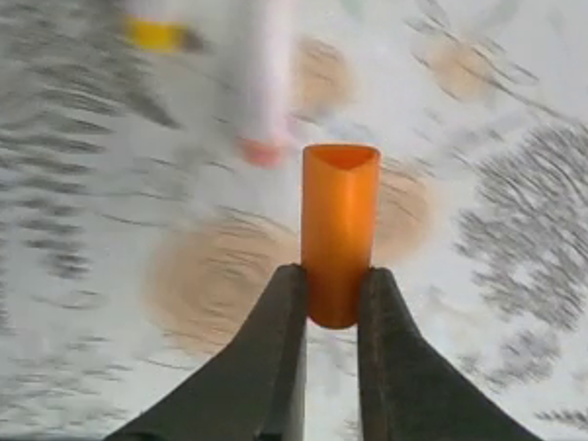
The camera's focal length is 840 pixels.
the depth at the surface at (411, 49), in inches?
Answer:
7.8 inches
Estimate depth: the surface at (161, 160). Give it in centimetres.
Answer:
20.0 centimetres
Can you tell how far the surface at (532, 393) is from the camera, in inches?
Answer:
9.5 inches
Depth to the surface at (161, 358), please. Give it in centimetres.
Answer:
22.0 centimetres
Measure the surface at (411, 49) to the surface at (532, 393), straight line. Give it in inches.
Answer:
4.3 inches
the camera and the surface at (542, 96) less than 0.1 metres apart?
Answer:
nope
